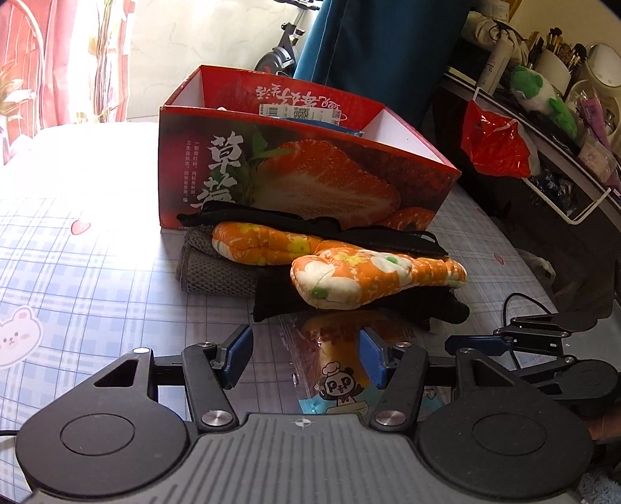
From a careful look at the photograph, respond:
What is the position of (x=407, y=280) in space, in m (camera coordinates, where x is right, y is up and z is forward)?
(0.064, -0.019, 0.188)

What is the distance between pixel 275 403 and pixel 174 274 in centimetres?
14.0

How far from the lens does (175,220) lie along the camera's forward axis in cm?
26.9

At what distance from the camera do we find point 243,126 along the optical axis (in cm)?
21.7

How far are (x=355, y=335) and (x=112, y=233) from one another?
0.818 feet

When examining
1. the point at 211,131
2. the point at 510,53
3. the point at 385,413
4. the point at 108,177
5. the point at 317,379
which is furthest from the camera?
the point at 510,53

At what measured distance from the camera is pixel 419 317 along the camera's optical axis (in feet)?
0.80

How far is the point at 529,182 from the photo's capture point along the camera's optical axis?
0.44 m

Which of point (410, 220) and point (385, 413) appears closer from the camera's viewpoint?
point (385, 413)

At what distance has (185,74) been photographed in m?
1.58

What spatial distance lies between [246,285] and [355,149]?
0.15 m

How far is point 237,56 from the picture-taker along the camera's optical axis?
65.51 inches

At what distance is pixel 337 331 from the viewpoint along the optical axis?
205 millimetres

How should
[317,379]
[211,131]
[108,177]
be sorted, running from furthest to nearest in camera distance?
[108,177], [211,131], [317,379]

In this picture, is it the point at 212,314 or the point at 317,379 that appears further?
the point at 212,314

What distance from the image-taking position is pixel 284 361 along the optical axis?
0.21 metres

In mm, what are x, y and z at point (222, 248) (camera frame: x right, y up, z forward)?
(-65, 3, 212)

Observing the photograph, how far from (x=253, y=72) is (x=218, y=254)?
0.30 m

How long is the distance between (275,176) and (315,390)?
0.18 meters

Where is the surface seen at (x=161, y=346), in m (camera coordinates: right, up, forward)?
(-0.111, -0.070, 0.191)

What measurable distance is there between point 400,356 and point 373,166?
0.678 feet

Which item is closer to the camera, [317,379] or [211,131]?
[317,379]

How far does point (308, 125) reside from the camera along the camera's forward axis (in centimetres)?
22.8
